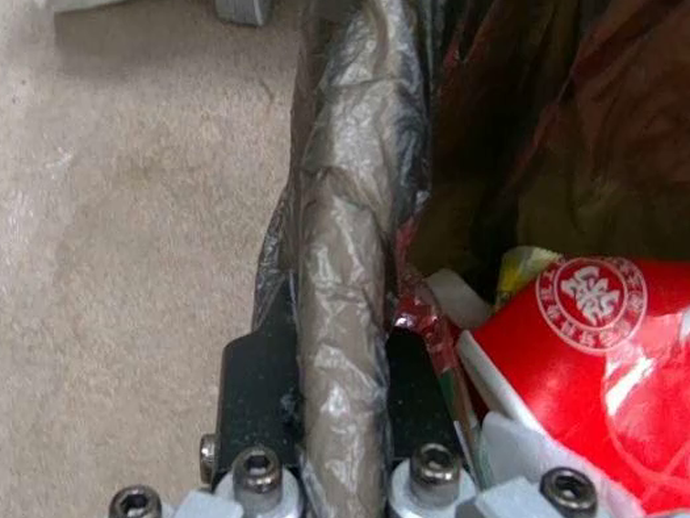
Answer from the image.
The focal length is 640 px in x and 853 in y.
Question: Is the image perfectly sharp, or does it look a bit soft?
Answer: It looks a bit soft, with fine details slightly blurred.

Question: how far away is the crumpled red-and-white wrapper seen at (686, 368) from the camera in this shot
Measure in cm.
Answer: 22.8 cm.

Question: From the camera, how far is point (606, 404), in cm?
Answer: 22.3 cm.

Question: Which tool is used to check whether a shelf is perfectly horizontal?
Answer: A spirit level

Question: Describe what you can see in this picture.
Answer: A gripper with black jaws and metal bolts reaches in from the bottom, around a rim covered by a thin, wrinkled plastic bag. To the right is the inside of what looks like a lined trash bin with wrappers and white paper-like scraps in it. To the left is a plain beige-grey floor.

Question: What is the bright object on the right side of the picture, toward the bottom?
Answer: A red wrapper or packet with a round white emblem

